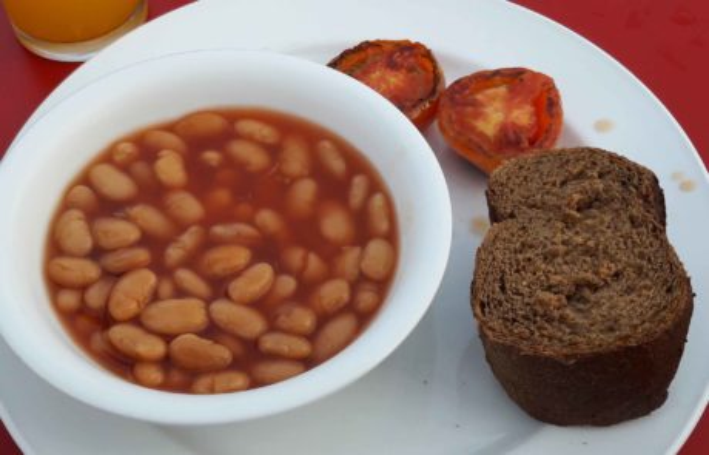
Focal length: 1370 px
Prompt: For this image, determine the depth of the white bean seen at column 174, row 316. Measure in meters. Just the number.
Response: 0.464

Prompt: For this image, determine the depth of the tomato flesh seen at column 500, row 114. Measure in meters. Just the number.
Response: 0.553

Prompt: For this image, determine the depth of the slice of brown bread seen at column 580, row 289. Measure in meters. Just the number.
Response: 0.484

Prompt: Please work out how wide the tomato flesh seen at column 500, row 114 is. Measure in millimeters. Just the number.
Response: 49

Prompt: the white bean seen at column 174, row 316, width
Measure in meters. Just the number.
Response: 0.012

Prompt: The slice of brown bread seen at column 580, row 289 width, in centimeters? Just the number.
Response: 7.6

